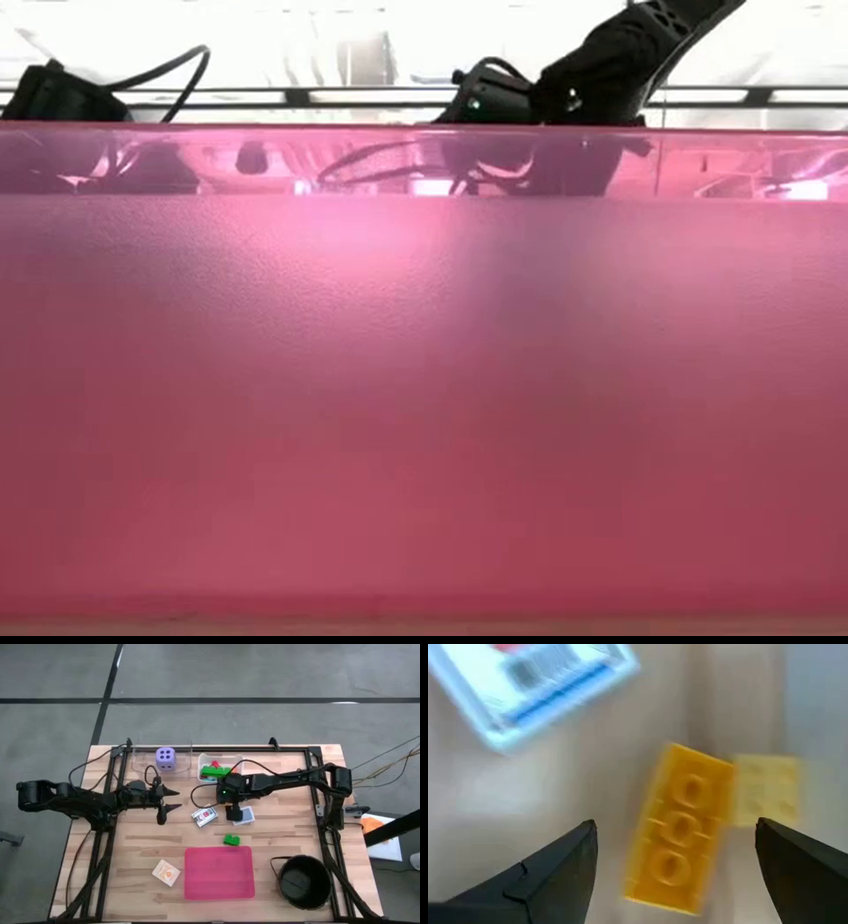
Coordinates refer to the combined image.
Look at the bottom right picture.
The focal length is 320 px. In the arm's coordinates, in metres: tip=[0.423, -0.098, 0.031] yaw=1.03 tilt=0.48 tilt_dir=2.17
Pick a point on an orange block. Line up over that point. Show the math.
Orange block: pixel (676, 829)
Going straight down, the gripper lands at: (673, 836)
Gap right in the picture ≈ 0.001 m
Gap up in the picture ≈ 0.002 m
Picture right, in the arm's axes = (cos(yaw), sin(yaw)) = (cos(1.03), sin(1.03)) = (0.515, 0.857)
Picture up, in the arm's axes = (-sin(yaw), cos(yaw)) = (-0.857, 0.515)
Move = gap right × picture right + gap up × picture up = 0.001 × (0.515, 0.857) + 0.002 × (-0.857, 0.515) = (-0.001, 0.002) m
Target = tip + move = (0.423, -0.098) + (-0.001, 0.002) = (0.422, -0.096) m
Length of the move = √((-0.001)² + 0.002²) = 0.002 m
Already lined up (within 0.02 m)? 0.002 < 0.02, so yes
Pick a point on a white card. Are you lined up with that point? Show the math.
White card: pixel (513, 672)
Going straight down, the gripper lands at: (673, 836)
Gap right in the picture ≈ -0.060 m
Gap up in the picture ≈ 0.059 m
Picture right, in the arm's axes = (cos(yaw), sin(yaw)) = (cos(1.03), sin(1.03)) = (0.515, 0.857)
Picture up, in the arm's axes = (-sin(yaw), cos(yaw)) = (-0.857, 0.515)
Move = gap right × picture right + gap up × picture up = -0.060 × (0.515, 0.857) + 0.059 × (-0.857, 0.515) = (-0.081, -0.021) m
Target = tip + move = (0.423, -0.098) + (-0.081, -0.021) = (0.342, -0.119) m
Length of the move = √((-0.081)² + (-0.021)²) = 0.084 m
Lined up (within 0.02 m)? 0.084 ≥ 0.02, so no
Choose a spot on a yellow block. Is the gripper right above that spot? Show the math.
Yellow block: pixel (767, 788)
Going straight down, the gripper lands at: (673, 836)
Gap right in the picture ≈ 0.043 m
Gap up in the picture ≈ 0.019 m
Picture right, in the arm's axes = (cos(yaw), sin(yaw)) = (cos(1.03), sin(1.03)) = (0.515, 0.857)
Picture up, in the arm's axes = (-sin(yaw), cos(yaw)) = (-0.857, 0.515)
Move = gap right × picture right + gap up × picture up = 0.043 × (0.515, 0.857) + 0.019 × (-0.857, 0.515) = (0.006, 0.047) m
Target = tip + move = (0.423, -0.098) + (0.006, 0.047) = (0.429, -0.051) m
Length of the move = √(0.006² + 0.047²) = 0.047 m
Lined up (within 0.02 m)? 0.047 ≥ 0.02, so no
